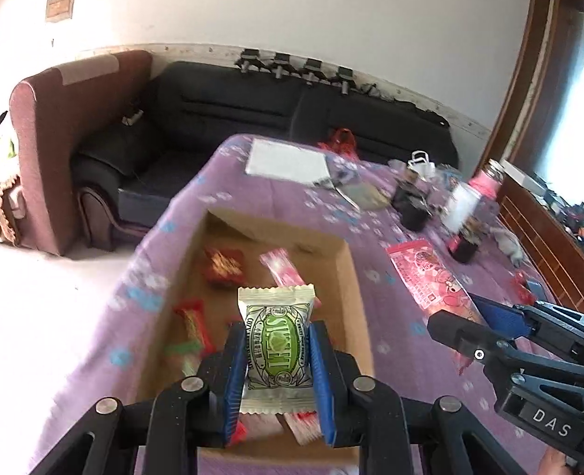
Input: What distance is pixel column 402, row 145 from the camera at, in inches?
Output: 61.2 in
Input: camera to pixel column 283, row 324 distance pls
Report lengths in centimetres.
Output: 11.1 cm
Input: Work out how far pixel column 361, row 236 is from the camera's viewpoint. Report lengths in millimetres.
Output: 497 mm
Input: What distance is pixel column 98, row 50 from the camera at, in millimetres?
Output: 1335 mm
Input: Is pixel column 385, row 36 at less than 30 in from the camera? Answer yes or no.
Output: no
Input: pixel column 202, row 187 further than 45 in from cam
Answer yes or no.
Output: no
